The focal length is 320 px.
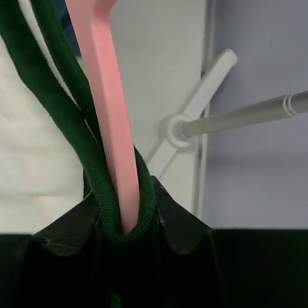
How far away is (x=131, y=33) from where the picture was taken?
0.541 m

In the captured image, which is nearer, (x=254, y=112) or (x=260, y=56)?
(x=254, y=112)

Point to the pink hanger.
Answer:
(108, 104)

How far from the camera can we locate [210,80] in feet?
1.905

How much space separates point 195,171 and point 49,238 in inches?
20.67

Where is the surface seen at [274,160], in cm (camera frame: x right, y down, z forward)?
(17.8, 0.9, 49.7)

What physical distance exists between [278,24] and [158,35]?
0.193 meters

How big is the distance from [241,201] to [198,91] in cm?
20.1

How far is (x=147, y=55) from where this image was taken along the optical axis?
55.2cm

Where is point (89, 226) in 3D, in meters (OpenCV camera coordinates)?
(-0.017, 0.019, 0.086)

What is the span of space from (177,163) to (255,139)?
0.134m

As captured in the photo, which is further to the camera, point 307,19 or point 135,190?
point 307,19

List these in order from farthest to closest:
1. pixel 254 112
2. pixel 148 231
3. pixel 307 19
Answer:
pixel 307 19, pixel 254 112, pixel 148 231

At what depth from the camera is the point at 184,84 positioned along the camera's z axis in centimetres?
58.3

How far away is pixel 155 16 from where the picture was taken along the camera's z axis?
0.561 m

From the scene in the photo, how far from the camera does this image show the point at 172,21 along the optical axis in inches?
22.67

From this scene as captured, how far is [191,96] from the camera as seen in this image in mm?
578

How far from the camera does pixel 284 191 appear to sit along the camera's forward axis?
1.561 feet
